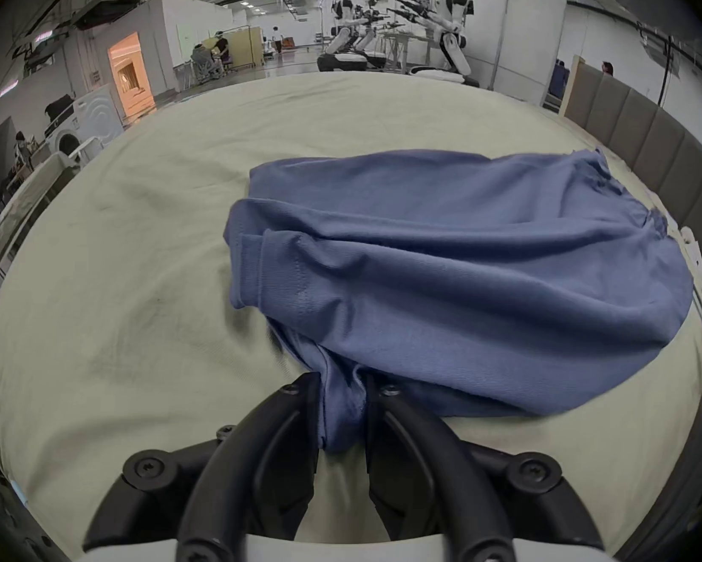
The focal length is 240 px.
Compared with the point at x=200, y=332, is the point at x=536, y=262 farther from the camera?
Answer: Yes.
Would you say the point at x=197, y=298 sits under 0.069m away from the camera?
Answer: No.
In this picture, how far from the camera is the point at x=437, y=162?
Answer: The camera is 0.178m from the point at x=437, y=162.
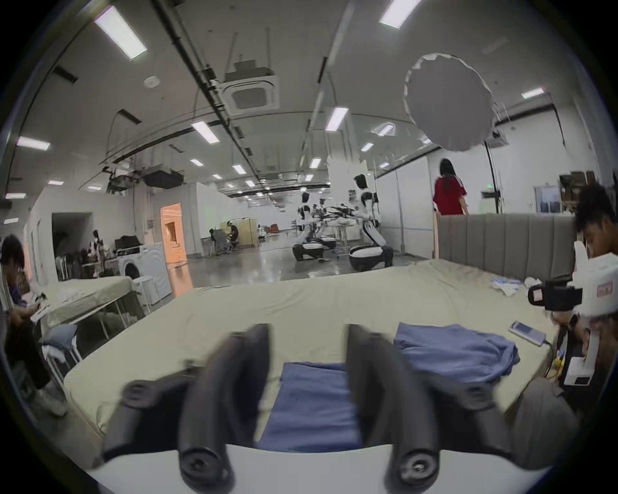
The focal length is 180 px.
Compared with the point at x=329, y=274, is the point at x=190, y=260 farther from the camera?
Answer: Yes.
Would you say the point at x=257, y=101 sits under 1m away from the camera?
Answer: No.
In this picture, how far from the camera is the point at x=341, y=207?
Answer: The camera is 2.603m from the point at x=341, y=207.
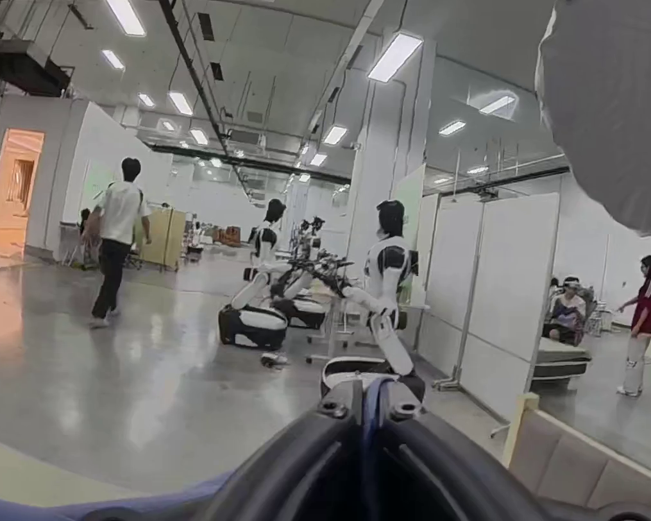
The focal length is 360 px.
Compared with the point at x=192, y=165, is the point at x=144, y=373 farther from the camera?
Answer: No.
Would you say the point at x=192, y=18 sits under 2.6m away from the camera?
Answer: No.
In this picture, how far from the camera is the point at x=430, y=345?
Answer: The camera is 3.838m from the point at x=430, y=345.
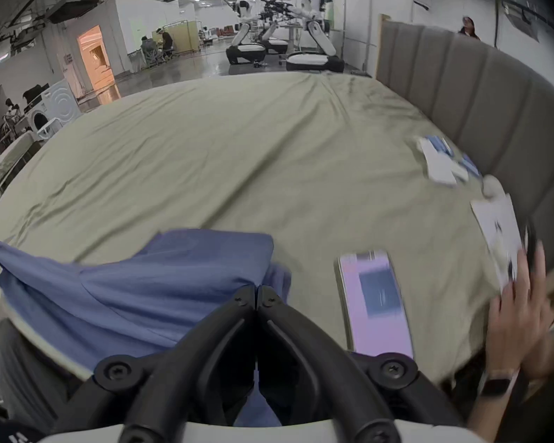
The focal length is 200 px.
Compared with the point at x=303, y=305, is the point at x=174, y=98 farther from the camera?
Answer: Yes.
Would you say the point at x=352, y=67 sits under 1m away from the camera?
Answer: No.
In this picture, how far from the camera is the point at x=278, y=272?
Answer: The camera is 0.210m from the point at x=278, y=272.
